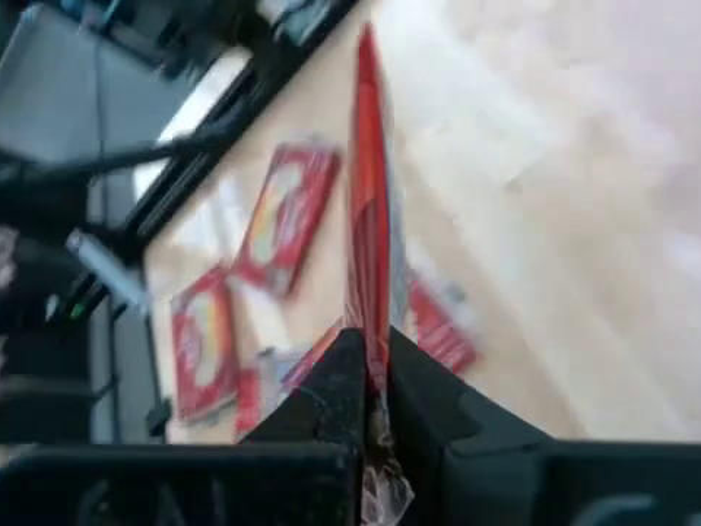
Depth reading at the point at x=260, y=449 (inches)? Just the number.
1.4

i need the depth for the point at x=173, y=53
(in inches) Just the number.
96.2

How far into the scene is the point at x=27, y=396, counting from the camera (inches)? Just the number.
84.9

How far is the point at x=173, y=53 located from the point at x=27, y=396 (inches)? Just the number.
74.8

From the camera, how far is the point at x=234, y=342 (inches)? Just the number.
19.6

